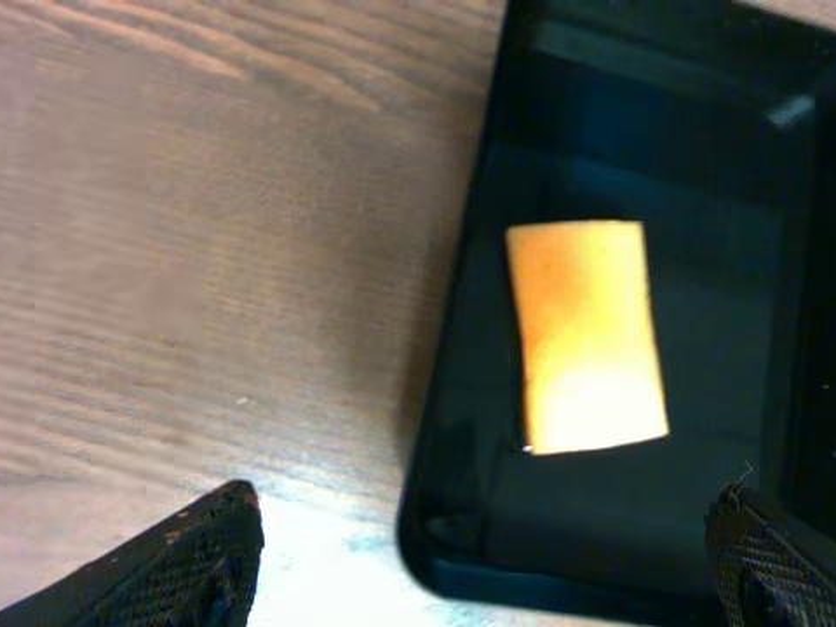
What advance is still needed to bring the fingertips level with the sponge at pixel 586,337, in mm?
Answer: 133
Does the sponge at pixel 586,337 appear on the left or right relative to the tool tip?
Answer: right
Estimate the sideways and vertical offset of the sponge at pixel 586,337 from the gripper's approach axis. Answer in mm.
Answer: right by 42 / down by 38
